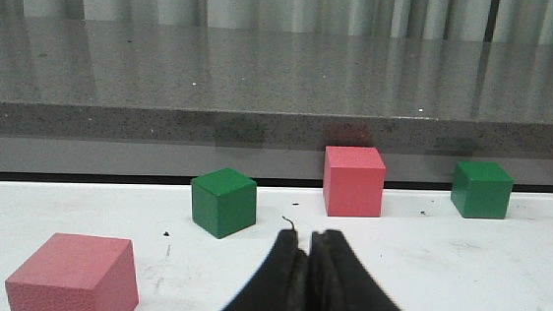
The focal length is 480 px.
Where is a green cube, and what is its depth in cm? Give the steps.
Position in the image: (223, 194)
Endpoints: (223, 169), (225, 235)
Size in the image = √((225 - 223)² + (235 - 169)²) = 66 px
Real size ≈ 6.9 cm
Depth = focal length · real size / size in the image = 480 · 6.9 / 66 = 50.2 cm
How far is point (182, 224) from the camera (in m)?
0.499
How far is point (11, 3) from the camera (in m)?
1.113
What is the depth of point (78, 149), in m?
0.566
